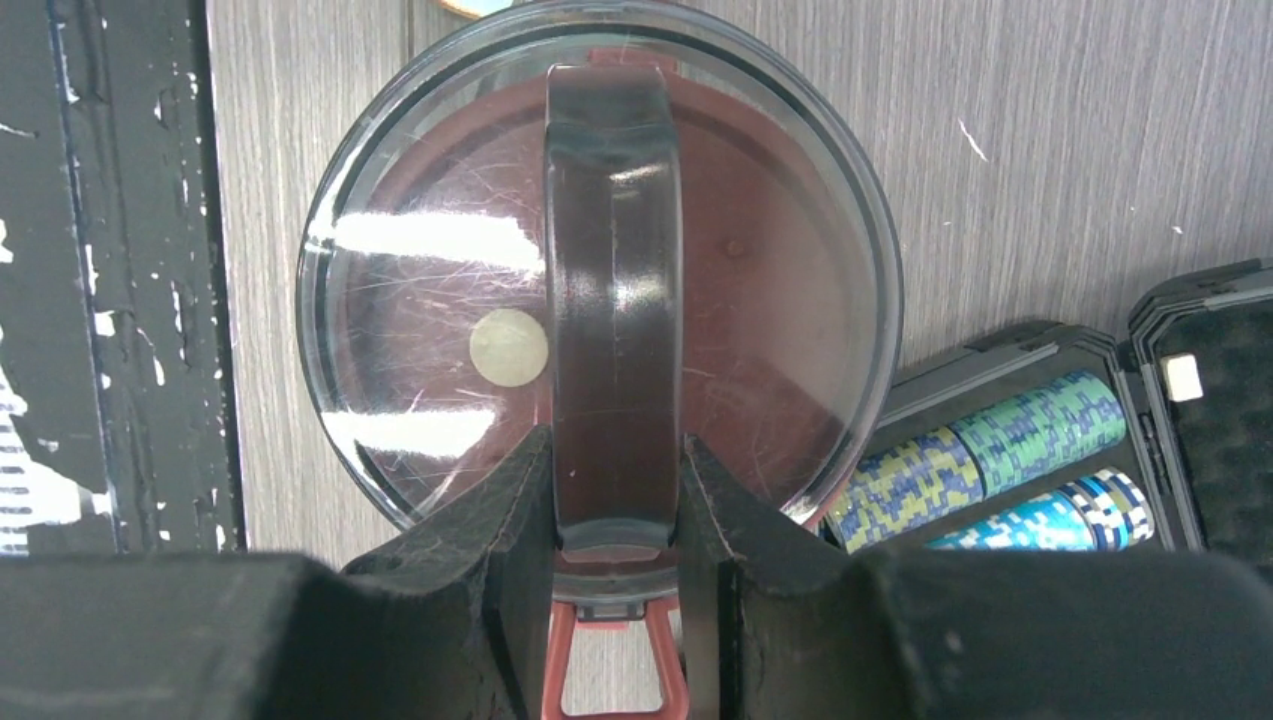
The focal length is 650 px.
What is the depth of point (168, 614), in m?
0.033
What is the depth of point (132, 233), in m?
0.315
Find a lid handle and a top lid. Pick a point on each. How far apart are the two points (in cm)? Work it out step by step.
Lid handle: at (611, 165), depth ≈ 11.2 cm
Top lid: at (598, 254), depth ≈ 11.3 cm
Difference across the image ≈ 1.5 cm
Depth difference = 11.3 − 11.2 = 0.1 cm
Distance = √(difference across the image² + depth difference²) = √(1.5² + 0.1²) = 1.5 cm
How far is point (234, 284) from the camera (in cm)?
32.3
